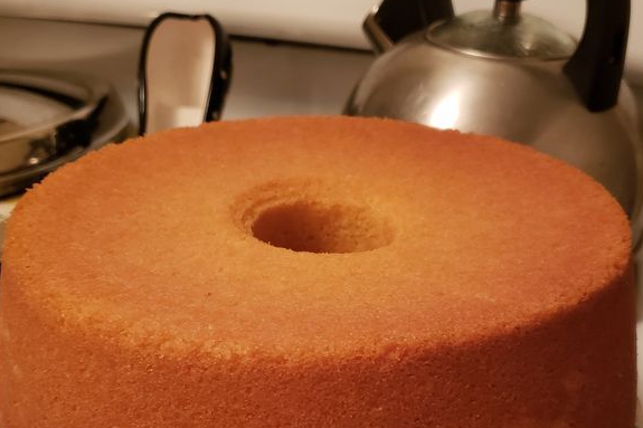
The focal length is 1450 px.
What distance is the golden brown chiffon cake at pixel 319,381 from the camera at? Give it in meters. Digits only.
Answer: 0.605
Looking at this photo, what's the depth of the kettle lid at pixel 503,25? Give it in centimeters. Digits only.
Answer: 90.9
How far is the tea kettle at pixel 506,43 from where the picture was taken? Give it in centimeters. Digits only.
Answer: 90.1
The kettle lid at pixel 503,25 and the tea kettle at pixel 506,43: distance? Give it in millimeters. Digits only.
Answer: 15
